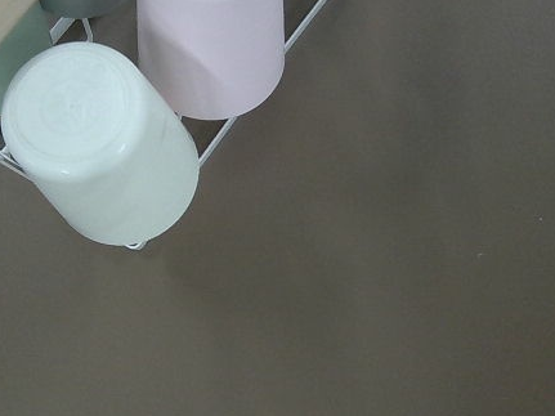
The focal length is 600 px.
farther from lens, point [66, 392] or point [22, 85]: Point [66, 392].
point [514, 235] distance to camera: 38.7 cm.
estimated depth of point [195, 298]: 36.4 cm.
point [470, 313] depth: 37.7 cm.
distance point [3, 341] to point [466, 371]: 27.8 cm.
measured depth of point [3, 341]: 35.0 cm.
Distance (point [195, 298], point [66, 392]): 9.3 cm.
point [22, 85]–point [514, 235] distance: 30.4 cm.
